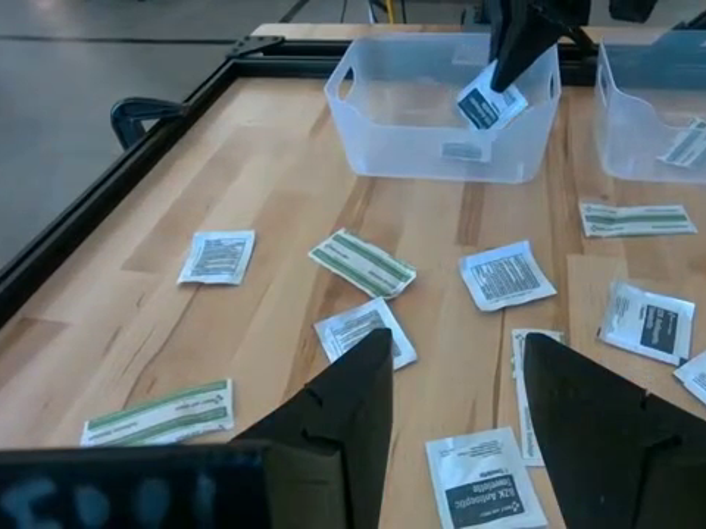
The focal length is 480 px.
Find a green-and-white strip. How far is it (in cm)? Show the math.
Position in the image: (189, 413)
Opposite edges: (81, 438), (232, 403)
Apparent size = sqrt((232 - 81)^2 + (438 - 403)^2) = 155 px
Physical size: about 9.0 cm
Distance from the camera = focal length * physical size / apparent size = 480 * 9.0 / 155 = 27.9 cm
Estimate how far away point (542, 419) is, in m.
0.094
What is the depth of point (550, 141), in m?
0.472
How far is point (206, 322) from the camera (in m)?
0.338
